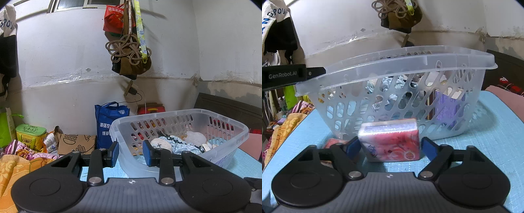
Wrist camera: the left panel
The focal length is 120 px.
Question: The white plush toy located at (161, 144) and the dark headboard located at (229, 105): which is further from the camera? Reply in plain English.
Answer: That would be the dark headboard.

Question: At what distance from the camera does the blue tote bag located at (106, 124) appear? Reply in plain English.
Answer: About 875 mm from the camera.

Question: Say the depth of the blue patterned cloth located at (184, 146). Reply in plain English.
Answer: 228 mm, roughly.

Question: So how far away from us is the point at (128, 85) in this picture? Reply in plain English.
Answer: It's roughly 980 mm from the lens.

